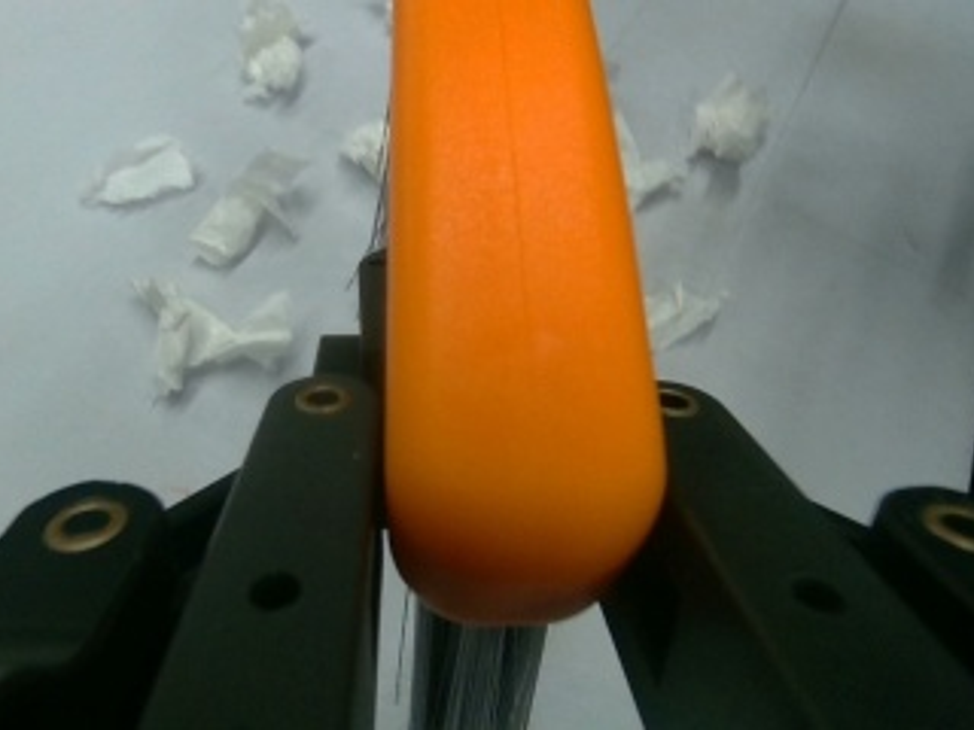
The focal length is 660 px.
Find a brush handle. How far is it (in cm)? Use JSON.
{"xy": [525, 412], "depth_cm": 7.0}
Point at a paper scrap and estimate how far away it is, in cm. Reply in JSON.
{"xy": [147, 174], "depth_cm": 26.1}
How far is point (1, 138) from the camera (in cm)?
26.4
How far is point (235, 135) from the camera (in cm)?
27.7
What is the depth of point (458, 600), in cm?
7.1
